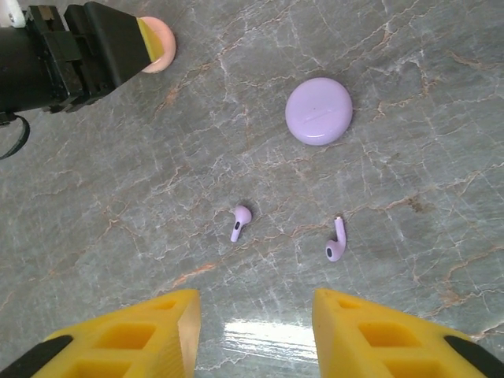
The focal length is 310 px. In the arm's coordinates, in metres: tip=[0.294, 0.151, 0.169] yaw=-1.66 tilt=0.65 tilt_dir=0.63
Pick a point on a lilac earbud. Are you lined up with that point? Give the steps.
Lilac earbud: at (335, 248)
Going straight down, the gripper lands at: (345, 237)
Gap right in the picture ≈ -0.007 m
Gap up in the picture ≈ -0.008 m
Picture right, in the arm's axes = (cos(yaw), sin(yaw)) = (cos(-1.66), sin(-1.66)) = (-0.089, -0.996)
Picture up, in the arm's axes = (-sin(yaw), cos(yaw)) = (0.996, -0.089)
Move = gap right * picture right + gap up * picture up = -0.007 * (-0.089, -0.996) + (-0.008) * (0.996, -0.089) = (-0.007, 0.008) m
New position = tip + move = (0.294, 0.151) + (-0.007, 0.008) = (0.287, 0.159) m
Length of the move = sqrt((-0.007)^2 + 0.008^2) = 0.011 m
Lined up (within 0.02 m)? 0.011 < 0.02, so yes
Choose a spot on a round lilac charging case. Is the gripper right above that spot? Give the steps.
Round lilac charging case: at (319, 105)
Going straight down, the gripper lands at: (345, 237)
Gap right in the picture ≈ -0.016 m
Gap up in the picture ≈ 0.096 m
Picture right, in the arm's axes = (cos(yaw), sin(yaw)) = (cos(-1.66), sin(-1.66)) = (-0.089, -0.996)
Picture up, in the arm's axes = (-sin(yaw), cos(yaw)) = (0.996, -0.089)
Move = gap right * picture right + gap up * picture up = -0.016 * (-0.089, -0.996) + 0.096 * (0.996, -0.089) = (0.097, 0.007) m
New position = tip + move = (0.294, 0.151) + (0.097, 0.007) = (0.391, 0.158) m
Length of the move = sqrt(0.097^2 + 0.007^2) = 0.097 m
Lined up (within 0.02 m)? 0.097 >= 0.02, so no
